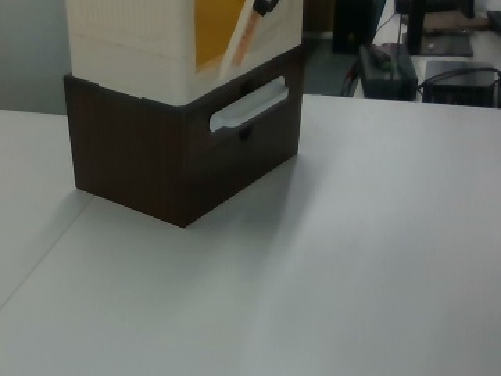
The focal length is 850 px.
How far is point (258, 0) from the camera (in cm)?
118.6
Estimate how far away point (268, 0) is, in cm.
117.7
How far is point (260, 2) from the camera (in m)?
1.186
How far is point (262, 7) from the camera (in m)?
1.188
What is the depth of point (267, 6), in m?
1.191
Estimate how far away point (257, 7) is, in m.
1.194
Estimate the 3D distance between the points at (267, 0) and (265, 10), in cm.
1.8
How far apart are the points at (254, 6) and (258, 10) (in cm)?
0.8
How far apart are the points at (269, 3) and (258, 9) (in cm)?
1.7
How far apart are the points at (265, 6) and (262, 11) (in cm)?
1.2
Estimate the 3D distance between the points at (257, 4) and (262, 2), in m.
0.010
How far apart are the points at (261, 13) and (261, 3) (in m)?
0.018
